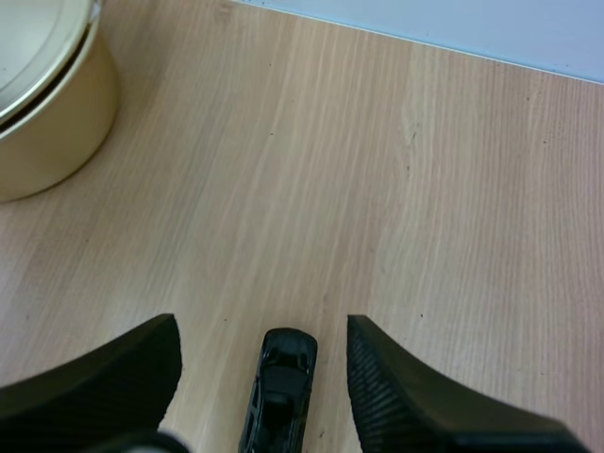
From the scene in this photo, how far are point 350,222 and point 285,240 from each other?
0.039m

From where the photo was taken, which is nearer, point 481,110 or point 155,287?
point 155,287

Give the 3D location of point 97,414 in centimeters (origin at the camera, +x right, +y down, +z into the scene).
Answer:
(-4.4, 3.9, 7.7)

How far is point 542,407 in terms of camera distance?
0.613 feet

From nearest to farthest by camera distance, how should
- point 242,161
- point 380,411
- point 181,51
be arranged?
point 380,411 → point 242,161 → point 181,51

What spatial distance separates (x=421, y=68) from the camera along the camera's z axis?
0.244 m

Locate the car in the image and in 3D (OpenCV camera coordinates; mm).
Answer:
[278, 387], at (-11, 71, 164)

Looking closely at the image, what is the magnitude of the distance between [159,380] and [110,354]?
2.3 centimetres

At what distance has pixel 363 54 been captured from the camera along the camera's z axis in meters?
0.245

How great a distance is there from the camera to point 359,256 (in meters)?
0.205

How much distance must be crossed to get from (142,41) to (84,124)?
0.313ft

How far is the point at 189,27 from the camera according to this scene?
9.61 inches

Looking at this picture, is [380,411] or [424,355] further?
[424,355]

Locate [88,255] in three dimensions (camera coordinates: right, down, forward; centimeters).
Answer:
(-11.8, 1.4, 19.8)

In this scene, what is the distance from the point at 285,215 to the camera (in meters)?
0.209

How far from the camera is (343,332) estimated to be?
19.2 cm

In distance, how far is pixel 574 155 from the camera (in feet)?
0.756

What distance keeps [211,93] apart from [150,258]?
0.109 metres
